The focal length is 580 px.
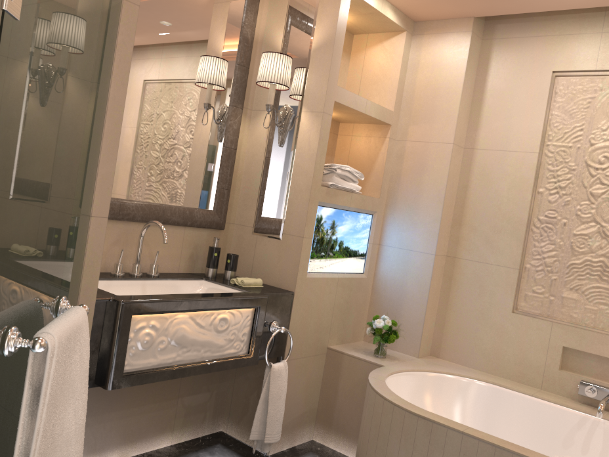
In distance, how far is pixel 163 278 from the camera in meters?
2.74

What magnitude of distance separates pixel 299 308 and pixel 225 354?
0.56 metres

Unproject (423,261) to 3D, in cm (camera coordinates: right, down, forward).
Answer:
(69, 19, 337)

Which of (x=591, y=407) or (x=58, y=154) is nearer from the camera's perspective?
(x=58, y=154)

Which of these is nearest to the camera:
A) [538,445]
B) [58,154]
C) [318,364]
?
[58,154]

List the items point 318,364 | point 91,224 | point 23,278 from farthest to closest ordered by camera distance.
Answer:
point 318,364, point 23,278, point 91,224

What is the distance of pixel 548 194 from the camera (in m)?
3.16

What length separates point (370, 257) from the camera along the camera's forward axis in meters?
3.50

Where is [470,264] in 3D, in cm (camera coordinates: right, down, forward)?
(95, 21, 336)

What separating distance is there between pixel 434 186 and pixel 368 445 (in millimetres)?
1504

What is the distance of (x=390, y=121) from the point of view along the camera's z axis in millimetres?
3462

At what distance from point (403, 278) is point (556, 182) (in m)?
0.98

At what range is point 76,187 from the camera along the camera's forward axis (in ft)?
7.20

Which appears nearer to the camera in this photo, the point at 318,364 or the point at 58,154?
the point at 58,154

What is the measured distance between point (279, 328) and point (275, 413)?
1.34 ft

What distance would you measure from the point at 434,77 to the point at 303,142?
3.20 ft

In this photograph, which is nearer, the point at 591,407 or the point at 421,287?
the point at 591,407

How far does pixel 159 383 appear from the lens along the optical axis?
281cm

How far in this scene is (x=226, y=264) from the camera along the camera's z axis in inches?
118

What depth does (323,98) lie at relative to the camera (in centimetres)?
294

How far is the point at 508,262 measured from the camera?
10.6 ft

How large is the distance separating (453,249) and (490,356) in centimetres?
63

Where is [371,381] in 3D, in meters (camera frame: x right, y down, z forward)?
(0.31, 0.71, 2.72)
